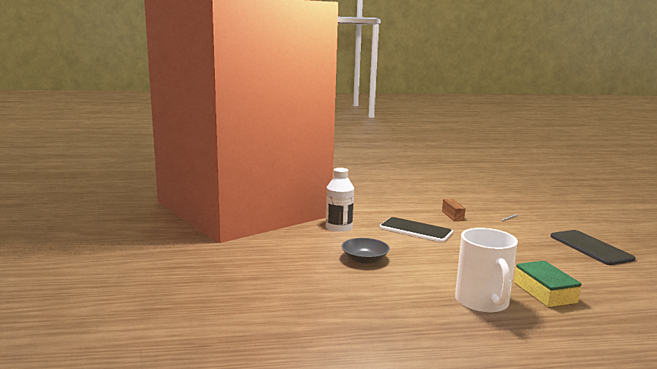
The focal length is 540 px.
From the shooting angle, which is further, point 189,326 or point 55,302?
point 55,302

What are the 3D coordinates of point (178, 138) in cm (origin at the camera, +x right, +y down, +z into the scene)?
(-31.7, -9.8, 113.3)

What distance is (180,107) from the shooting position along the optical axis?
43.39 inches

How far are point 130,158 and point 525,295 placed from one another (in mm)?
1274

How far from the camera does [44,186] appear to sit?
1387 mm

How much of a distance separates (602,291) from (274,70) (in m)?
0.708

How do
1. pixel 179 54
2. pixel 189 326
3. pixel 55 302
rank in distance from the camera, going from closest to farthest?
pixel 189 326
pixel 55 302
pixel 179 54

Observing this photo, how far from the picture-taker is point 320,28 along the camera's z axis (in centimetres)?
108.4

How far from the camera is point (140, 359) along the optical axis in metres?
0.688

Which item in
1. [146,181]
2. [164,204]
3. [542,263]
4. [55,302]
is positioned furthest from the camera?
[146,181]

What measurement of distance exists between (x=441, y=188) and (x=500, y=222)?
0.274m

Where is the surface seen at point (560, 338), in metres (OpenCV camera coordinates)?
(0.330, 0.219, 0.762)

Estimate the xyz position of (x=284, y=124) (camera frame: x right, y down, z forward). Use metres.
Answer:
(-0.088, -0.123, 1.086)

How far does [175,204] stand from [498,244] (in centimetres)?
70.6

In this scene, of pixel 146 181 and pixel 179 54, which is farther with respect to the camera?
pixel 146 181

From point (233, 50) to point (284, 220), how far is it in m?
0.369

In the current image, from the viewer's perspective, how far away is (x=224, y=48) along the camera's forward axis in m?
0.967

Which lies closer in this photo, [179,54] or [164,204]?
[179,54]

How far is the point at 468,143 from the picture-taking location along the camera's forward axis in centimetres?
204.9

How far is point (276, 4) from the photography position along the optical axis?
101.0cm

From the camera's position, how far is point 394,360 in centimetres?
70.1

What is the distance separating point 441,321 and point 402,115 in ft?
6.462

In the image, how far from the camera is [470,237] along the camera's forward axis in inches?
34.44
